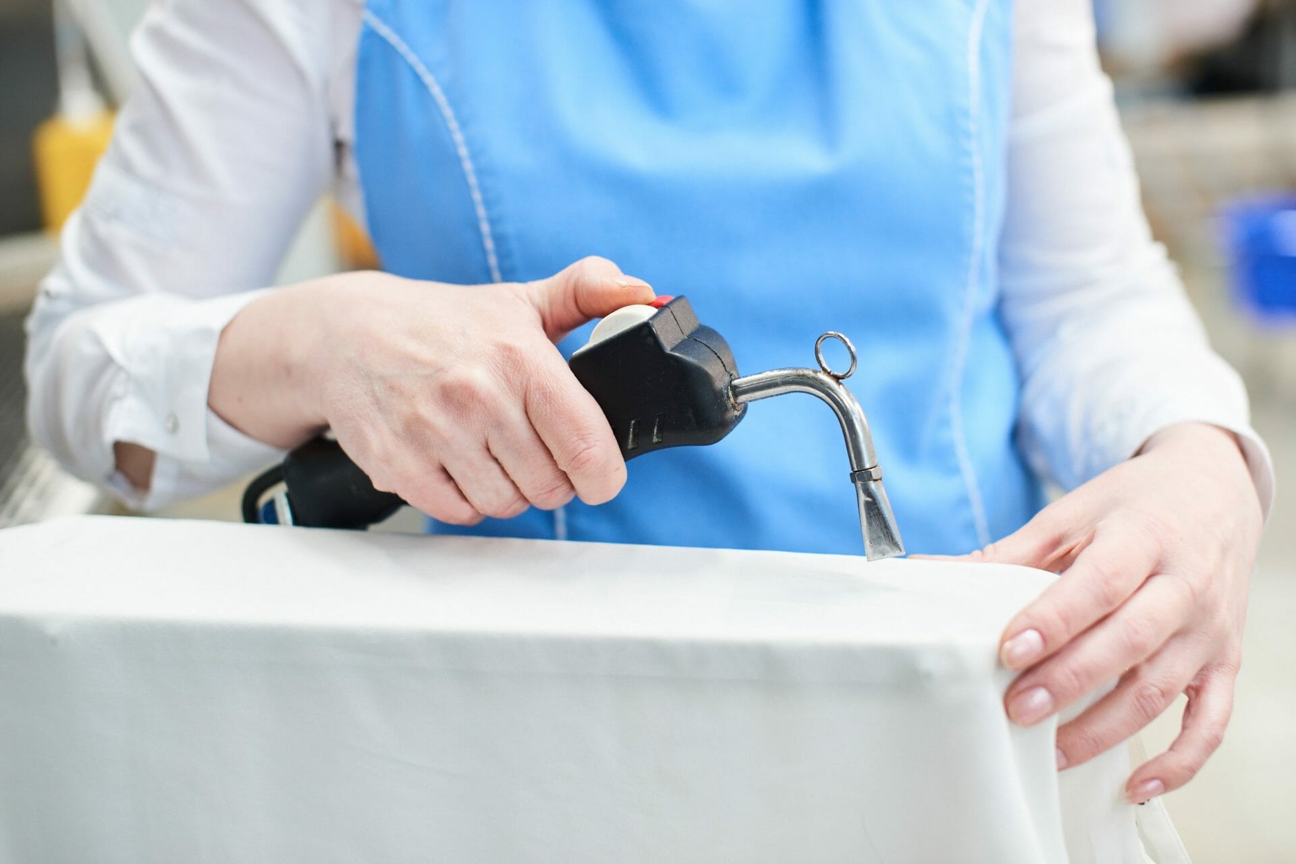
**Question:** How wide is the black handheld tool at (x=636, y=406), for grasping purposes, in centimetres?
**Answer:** 5.4 centimetres.

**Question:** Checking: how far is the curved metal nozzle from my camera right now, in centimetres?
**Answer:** 61.0 centimetres.

